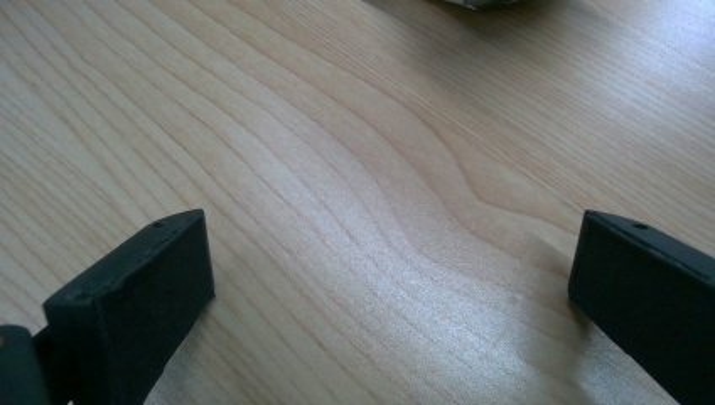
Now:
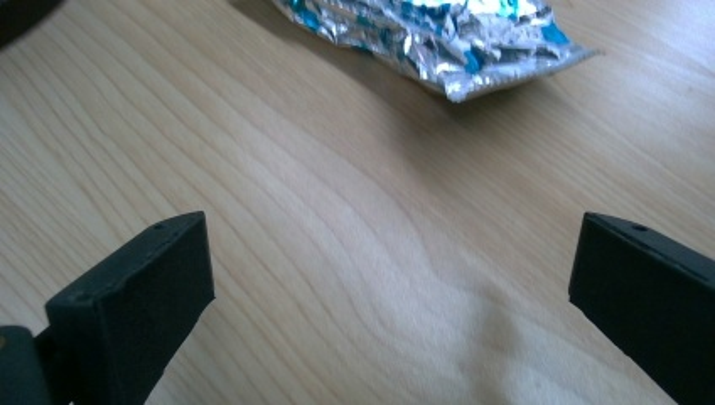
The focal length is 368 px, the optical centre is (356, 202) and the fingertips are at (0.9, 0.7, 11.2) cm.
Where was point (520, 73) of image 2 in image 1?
out of view
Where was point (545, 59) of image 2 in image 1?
out of view
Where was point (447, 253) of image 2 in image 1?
[486, 172]
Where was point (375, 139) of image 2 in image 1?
[394, 59]
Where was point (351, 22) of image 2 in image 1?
out of view
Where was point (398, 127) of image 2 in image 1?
[419, 47]
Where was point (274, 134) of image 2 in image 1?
[280, 57]
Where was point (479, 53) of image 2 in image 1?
out of view
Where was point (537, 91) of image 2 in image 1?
[569, 8]
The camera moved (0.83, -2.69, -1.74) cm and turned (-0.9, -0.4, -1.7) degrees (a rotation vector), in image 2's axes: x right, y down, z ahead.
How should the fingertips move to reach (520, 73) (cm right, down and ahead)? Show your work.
Match in image 1: out of view, so can't triangulate
Depth by eye ≈ 13.2 cm
Right of the camera = (x - centre x) * depth / focal length = (520 - 356) * 13.2 / 368 = 5.9 cm
Down from the camera = (y - centre y) * depth / focal length = (73 - 202) * 13.2 / 368 = -4.6 cm
Offset = (right, down, depth) - fingertips = (5.9, -4.6, 13.2) - (0.9, 0.7, 11.2) = (5.0, -5.3, 2.0) cm
If I closed now, would that point be between the fingertips? no
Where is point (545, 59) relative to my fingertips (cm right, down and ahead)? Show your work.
Match in image 1: out of view, so can't triangulate
Depth by eye ≈ 13.7 cm
Right of the camera = (x - centre x) * depth / focal length = (545 - 356) * 13.7 / 368 = 7.0 cm
Down from the camera = (y - centre y) * depth / focal length = (59 - 202) * 13.7 / 368 = -5.3 cm
Offset = (right, down, depth) - fingertips = (7.0, -5.3, 13.7) - (0.9, 0.7, 11.2) = (6.1, -6.0, 2.5) cm
If I closed now, would that point be between the fingertips? no
